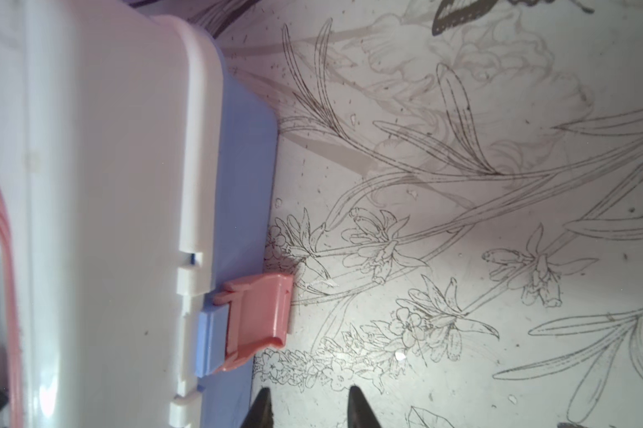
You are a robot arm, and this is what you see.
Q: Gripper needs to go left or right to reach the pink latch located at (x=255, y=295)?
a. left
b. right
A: a
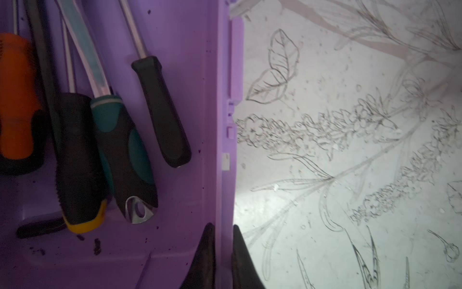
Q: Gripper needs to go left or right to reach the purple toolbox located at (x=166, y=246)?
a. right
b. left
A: b
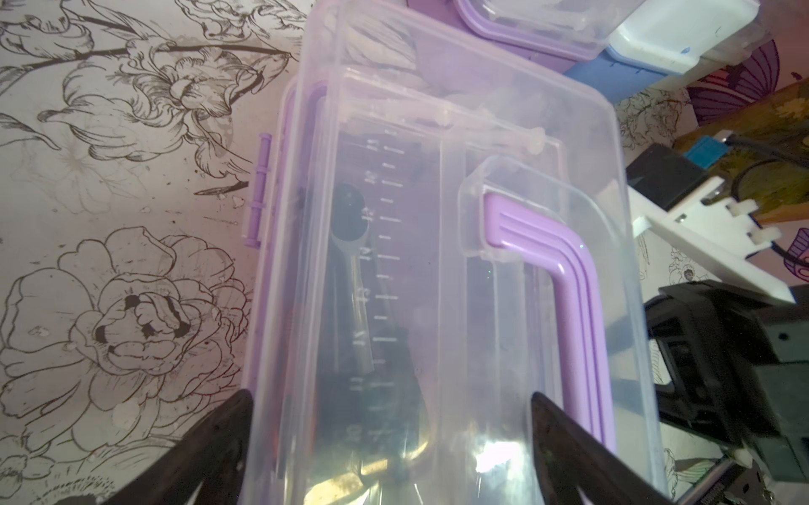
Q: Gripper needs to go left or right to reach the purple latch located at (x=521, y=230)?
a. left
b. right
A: b
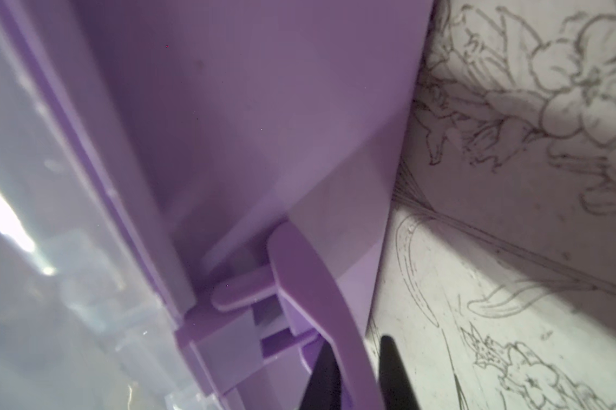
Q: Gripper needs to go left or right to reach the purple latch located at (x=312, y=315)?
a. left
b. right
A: a
